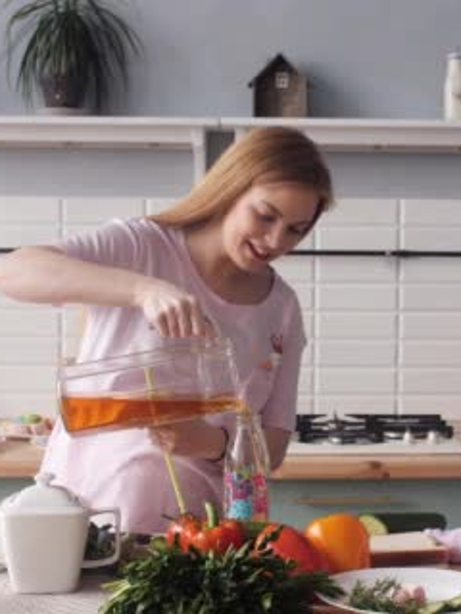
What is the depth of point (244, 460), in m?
1.701
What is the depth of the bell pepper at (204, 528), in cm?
148.1
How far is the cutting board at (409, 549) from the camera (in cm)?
175.5
